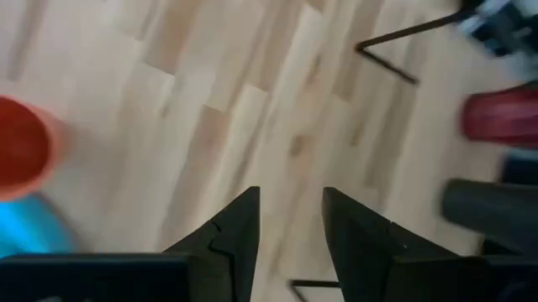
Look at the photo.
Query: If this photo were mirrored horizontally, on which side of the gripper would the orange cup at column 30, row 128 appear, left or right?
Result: right
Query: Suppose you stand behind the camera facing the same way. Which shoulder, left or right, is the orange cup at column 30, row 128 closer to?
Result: left
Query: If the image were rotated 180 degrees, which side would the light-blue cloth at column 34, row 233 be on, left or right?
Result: right
